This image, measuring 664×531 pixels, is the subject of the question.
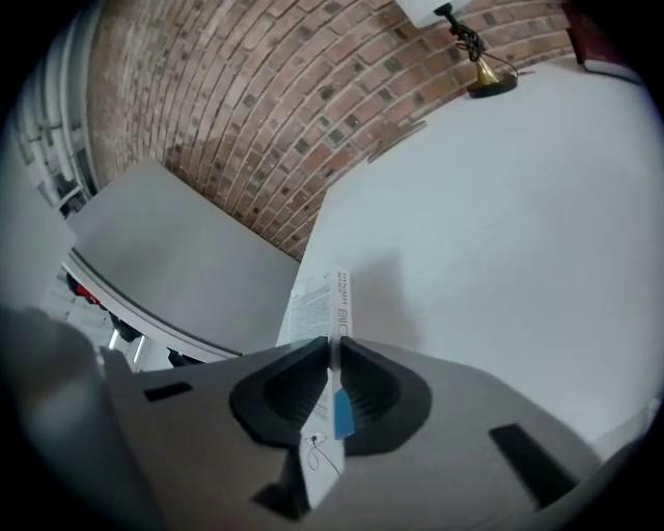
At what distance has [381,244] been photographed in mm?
194

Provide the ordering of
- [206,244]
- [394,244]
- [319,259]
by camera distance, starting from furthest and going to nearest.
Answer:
1. [206,244]
2. [319,259]
3. [394,244]

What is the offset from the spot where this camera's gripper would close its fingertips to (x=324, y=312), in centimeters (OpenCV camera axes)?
(-0.2, -0.9, 1.9)

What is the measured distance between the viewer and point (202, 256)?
466 millimetres

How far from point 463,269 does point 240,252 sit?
0.694 metres

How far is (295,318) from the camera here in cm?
14.2

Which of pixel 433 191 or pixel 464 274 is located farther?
pixel 433 191

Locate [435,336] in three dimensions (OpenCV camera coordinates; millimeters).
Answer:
(74, 56, 97)

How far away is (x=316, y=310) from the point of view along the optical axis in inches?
5.10

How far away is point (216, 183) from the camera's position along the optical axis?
55.0 cm

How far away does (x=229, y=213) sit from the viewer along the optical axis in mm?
679

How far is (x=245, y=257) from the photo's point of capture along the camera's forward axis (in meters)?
0.598

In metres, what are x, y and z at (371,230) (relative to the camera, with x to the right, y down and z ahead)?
(0.054, -0.043, 0.223)

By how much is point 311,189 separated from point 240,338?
60.1 cm

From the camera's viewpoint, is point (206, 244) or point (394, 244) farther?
point (206, 244)

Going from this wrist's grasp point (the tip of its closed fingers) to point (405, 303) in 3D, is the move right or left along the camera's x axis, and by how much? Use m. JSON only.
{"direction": "right", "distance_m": 0.070}

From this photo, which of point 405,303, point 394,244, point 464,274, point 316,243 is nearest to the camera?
point 464,274

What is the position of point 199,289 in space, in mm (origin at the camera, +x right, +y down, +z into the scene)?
(-453, 100, 422)

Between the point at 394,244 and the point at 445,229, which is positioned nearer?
the point at 445,229

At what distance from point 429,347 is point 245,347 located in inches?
22.82

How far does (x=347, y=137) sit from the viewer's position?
1.316 ft

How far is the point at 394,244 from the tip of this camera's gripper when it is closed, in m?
0.127

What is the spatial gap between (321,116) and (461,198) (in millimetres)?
454

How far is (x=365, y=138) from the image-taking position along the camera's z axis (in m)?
0.395

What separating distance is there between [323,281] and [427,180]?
20.0cm

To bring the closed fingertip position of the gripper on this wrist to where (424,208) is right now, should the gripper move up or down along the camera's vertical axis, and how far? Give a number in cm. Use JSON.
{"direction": "up", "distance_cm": 11.5}

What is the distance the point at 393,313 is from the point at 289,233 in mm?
701
